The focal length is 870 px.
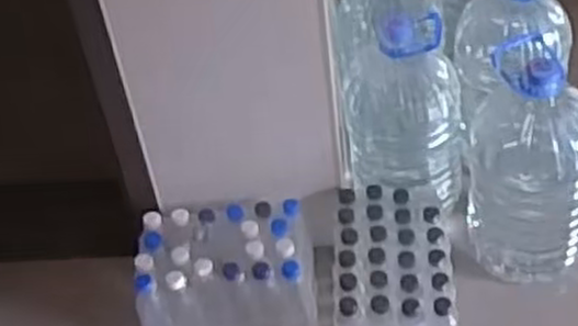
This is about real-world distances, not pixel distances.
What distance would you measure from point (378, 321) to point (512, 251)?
0.342 m

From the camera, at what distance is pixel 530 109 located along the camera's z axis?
4.696 feet

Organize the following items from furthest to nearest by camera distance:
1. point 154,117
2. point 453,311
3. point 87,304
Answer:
1. point 87,304
2. point 154,117
3. point 453,311

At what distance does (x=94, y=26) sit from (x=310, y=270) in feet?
1.964

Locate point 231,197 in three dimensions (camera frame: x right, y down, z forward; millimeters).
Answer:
(-111, 66, 1704)

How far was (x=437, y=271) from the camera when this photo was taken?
152.0cm

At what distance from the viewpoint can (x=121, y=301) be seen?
201.2 centimetres

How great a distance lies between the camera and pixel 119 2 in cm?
147.3

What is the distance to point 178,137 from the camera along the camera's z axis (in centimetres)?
164.1

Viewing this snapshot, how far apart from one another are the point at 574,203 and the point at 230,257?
2.053 feet

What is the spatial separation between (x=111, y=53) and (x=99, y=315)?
0.733 metres

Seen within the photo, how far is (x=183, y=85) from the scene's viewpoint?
5.185 feet

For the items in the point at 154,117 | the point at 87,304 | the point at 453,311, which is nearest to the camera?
the point at 453,311

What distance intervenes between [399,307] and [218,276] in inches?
13.01

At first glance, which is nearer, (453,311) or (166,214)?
(453,311)

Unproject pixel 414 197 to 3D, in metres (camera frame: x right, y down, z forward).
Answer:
(0.240, 0.065, 1.666)

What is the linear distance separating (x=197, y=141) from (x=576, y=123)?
0.683 m

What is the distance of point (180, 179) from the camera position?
169.3 cm

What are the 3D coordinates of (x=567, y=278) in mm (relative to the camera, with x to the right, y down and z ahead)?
(580, 240, 1801)

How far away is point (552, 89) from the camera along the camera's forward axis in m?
1.431

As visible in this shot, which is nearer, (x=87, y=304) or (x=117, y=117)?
(x=117, y=117)

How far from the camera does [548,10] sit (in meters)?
1.711
